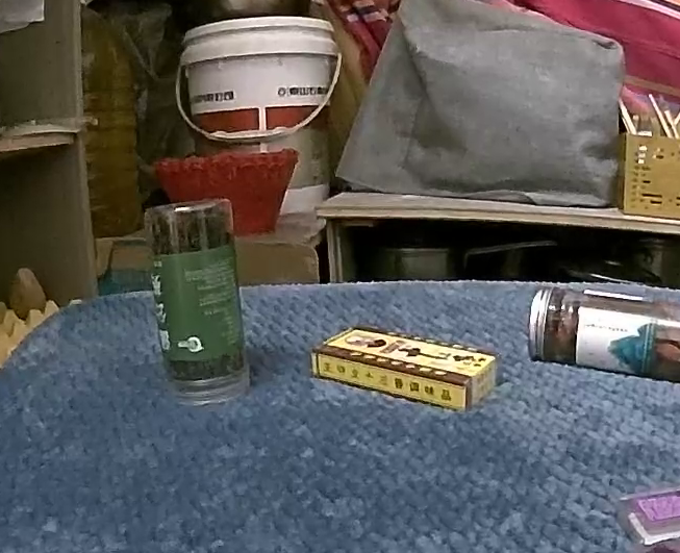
1. Estimate the distance from the camera to the point at <653, 375>. Answer in cm.
42.0 centimeters.
2. Along the viewing direction, how far away is the point at <3, 422>? Answer in cm.
38.2 centimeters.
3. Please report the distance between the lens and the point at <120, 57>. Answer in cm.
106.0 centimeters.
4. Find the distance between the point at <120, 57> and the point at <391, 109>. Answer in cm.
49.3 centimeters.
5. Tell me the distance between the camera and the point at <210, 0>. Answer in cm.
111.7 centimeters.
6. how far is it the point at <653, 375> to the point at <485, 180>
Answer in cm.
67.6 centimeters.
7. What's the 3D distance the point at <662, 46> to the point at <210, 0>? Answer in cm.
91.0 centimeters.
8. how far away is the point at <391, 109> from the camera in this shot
Answer in cm.
114.0 centimeters.
